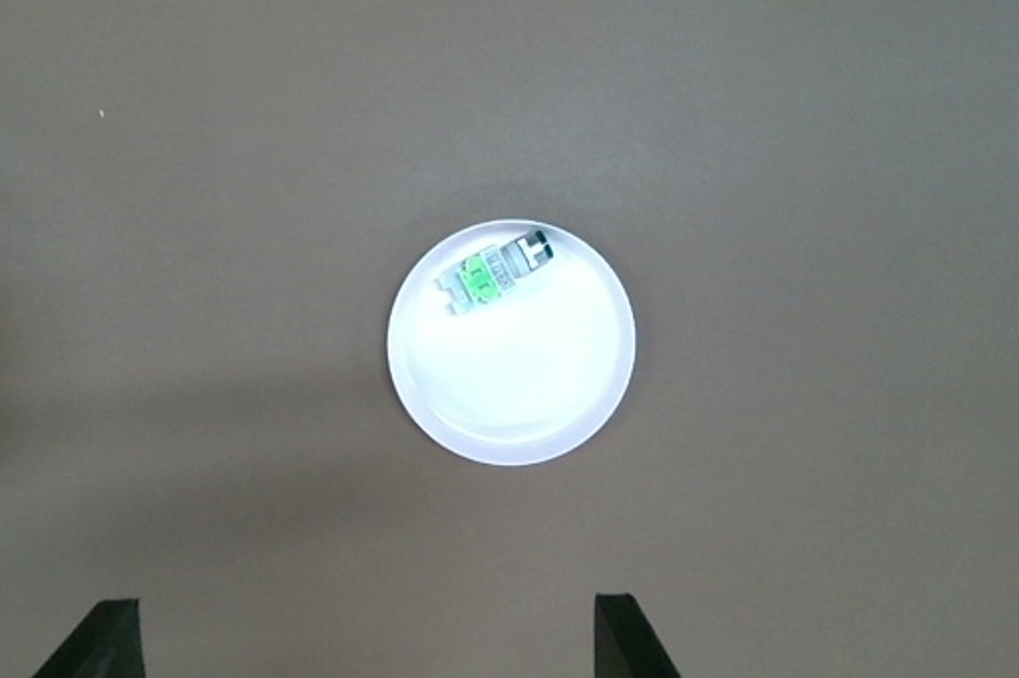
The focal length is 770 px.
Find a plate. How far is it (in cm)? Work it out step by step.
Pixel: (512, 388)
Edge pixels: (387, 342), (635, 342)
Apparent size = 635 - 387 = 248 px
Actual size ~ 18.5 cm
Depth = focal length * actual size / apparent size = 770 * 18.5 / 248 = 57.4 cm
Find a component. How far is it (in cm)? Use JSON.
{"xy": [492, 267], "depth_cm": 55.5}
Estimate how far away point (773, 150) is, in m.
0.573
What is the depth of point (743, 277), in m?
0.582
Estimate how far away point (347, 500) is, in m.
0.604
